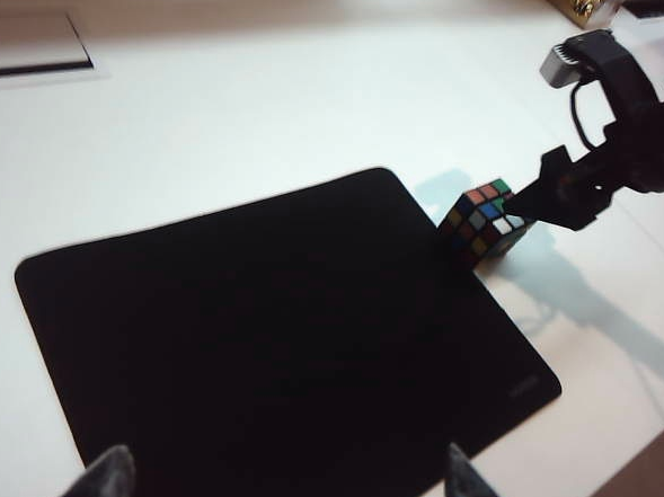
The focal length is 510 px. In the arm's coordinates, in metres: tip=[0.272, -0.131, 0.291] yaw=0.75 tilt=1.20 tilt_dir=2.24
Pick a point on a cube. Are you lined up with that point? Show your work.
Cube: at (477, 230)
Going straight down, the gripper lands: below the image
Gap right in the image ≈ 0.195 m
Gap up in the image ≈ 0.303 m
Image right, in the arm's axes = (cos(yaw), sin(yaw)) = (cos(0.75), sin(0.75)) = (0.732, 0.682)
Image up, in the arm's axes = (-sin(yaw), cos(yaw)) = (-0.682, 0.732)
Move = gap right × image right + gap up × image up = 0.195 × (0.732, 0.682) + 0.303 × (-0.682, 0.732) = (-0.064, 0.355) m
Target = tip + move = (0.272, -0.131) + (-0.064, 0.355) = (0.208, 0.224) m
Distance to move = √((-0.064)² + 0.355²) = 0.361 m
Lined up (within 0.02 m)? 0.361 ≥ 0.02, so no
